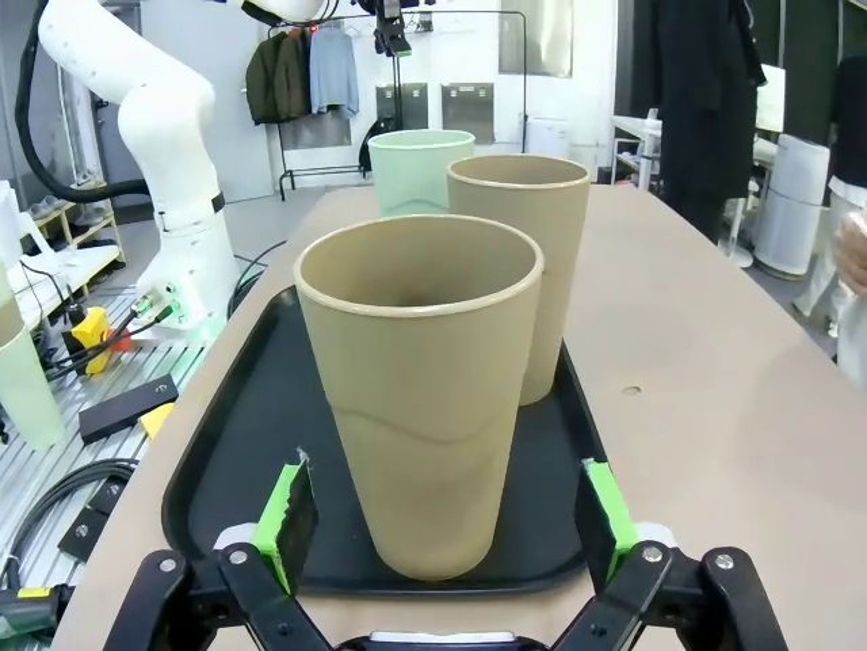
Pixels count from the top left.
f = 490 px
[request] Can you tell how far the cup at (x=404, y=372) is from the camera?
[reply] 0.144 m.
[request] How wide is the cup at (x=404, y=372) from the gripper's point of view?
[reply] 0.071 m.
